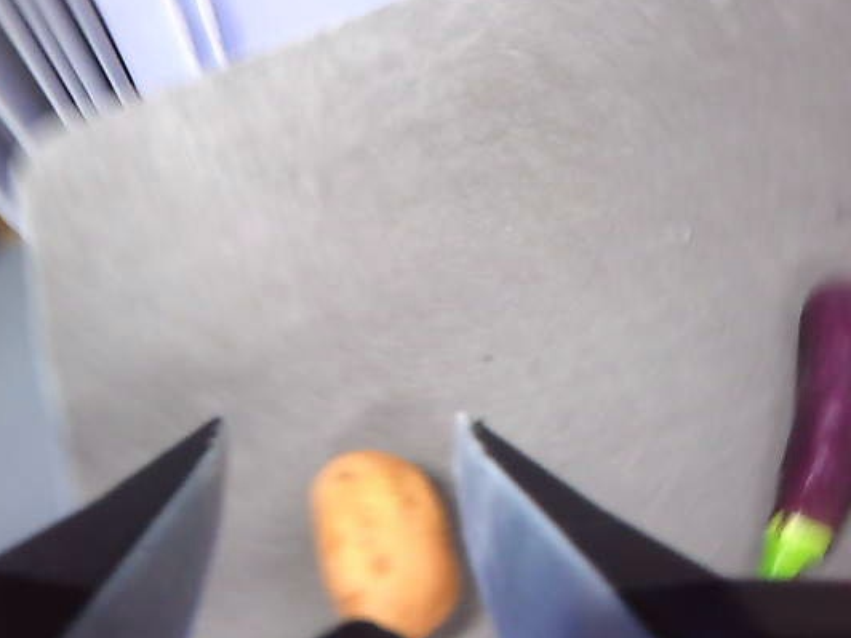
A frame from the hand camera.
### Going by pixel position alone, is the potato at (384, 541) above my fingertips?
No.

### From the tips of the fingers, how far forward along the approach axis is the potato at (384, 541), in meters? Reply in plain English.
Only counting the approach direction, the potato at (384, 541) is forward of the fingertip plane by 0.157 meters.

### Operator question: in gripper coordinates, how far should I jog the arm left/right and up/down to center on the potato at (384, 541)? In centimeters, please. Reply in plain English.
The in-plane displacement from the gripper axis to the potato at (384, 541) amounts to 1.6 centimeters to the right and 15.7 centimeters down.

